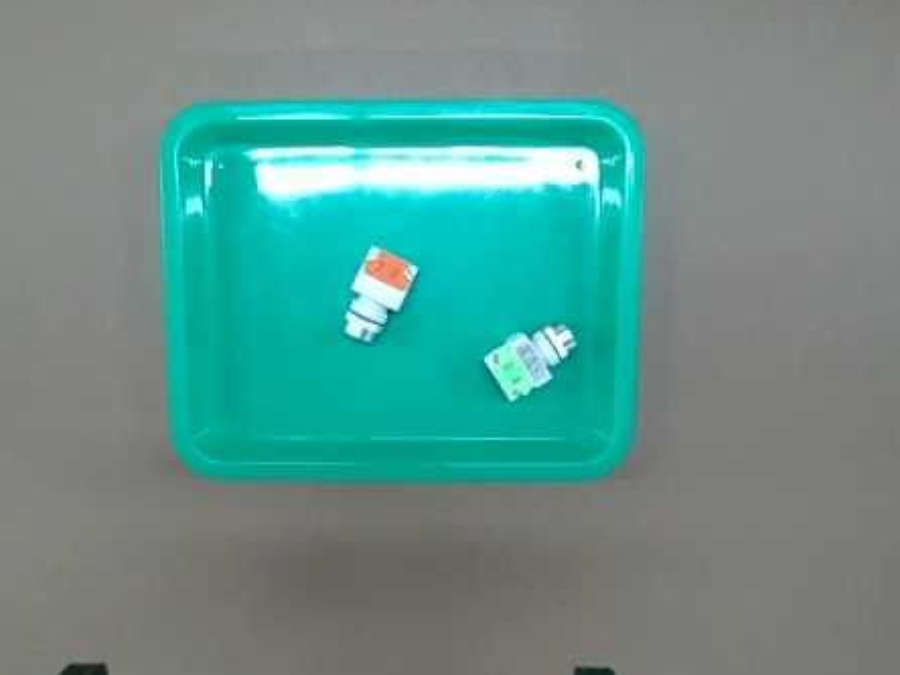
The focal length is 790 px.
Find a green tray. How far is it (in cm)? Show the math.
Pixel: (511, 201)
Opposite edges: (165, 290), (639, 290)
Size in pixels = 639 − 165 = 474 px
Actual size ≈ 33.0 cm
Depth = focal length × actual size / size in pixels = 790 × 33.0 / 474 = 55.0 cm
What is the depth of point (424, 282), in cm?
57.4
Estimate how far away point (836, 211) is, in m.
0.560
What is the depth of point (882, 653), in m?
0.605
